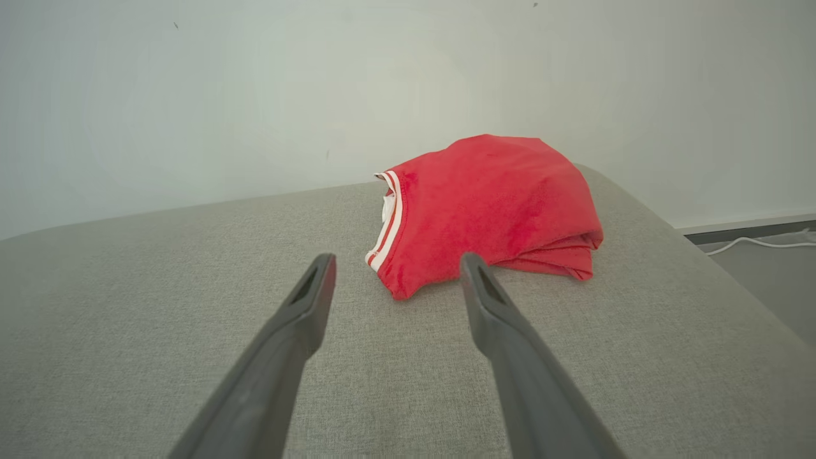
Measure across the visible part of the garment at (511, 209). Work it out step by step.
Physical span ≈ 18.6 cm
Edges: (384, 223), (592, 201)
Span in pixels = √((592 − 384)² + (223 − 201)²) = 209 px
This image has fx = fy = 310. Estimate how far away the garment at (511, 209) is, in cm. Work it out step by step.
Depth = focal length × physical span / span in pixels = 310 × 18.6 / 209 = 27.6 cm
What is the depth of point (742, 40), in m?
0.51
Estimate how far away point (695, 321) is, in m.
0.23
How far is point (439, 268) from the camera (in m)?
0.26
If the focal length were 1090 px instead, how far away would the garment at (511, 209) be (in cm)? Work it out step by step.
Depth = focal length × physical span / span in pixels = 1090 × 18.6 / 209 = 97.0 cm
